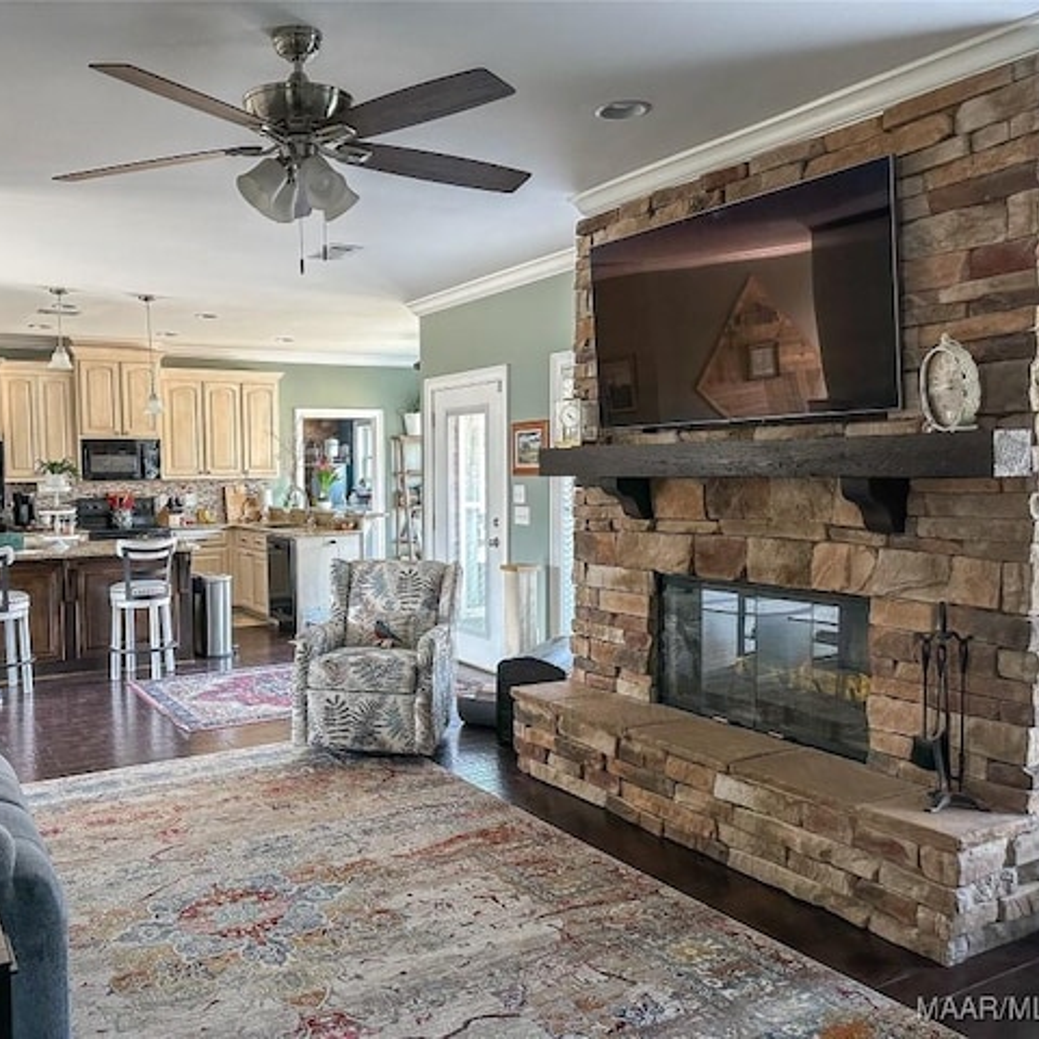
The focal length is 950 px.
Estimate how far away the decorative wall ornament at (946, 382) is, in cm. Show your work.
Edge pixels: (948, 333), (948, 432)
True span ≈ 30.5 cm
Span in pixels = 432 - 333 = 99 px
Depth = focal length · true span / span in pixels = 950 · 30.5 / 99 = 292.7 cm
